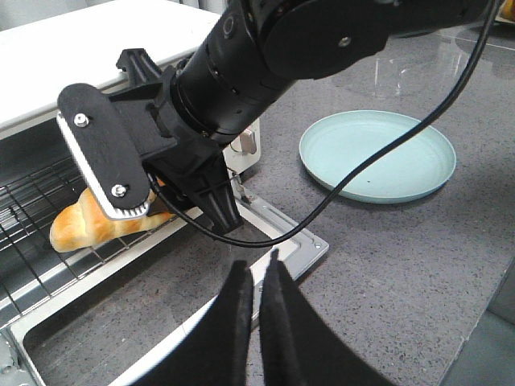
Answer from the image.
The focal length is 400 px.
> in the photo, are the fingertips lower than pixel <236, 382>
No.
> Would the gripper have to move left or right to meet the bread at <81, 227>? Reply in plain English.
Left, I think.
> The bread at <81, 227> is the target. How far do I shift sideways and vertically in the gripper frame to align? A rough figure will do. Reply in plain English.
The gripper should go 0.15 m to the left and 0.09 m down.
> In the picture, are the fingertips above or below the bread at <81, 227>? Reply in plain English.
In the picture, the fingertips are below the bread at <81, 227>.
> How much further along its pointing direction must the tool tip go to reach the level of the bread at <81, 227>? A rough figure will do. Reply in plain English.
0.21 m.
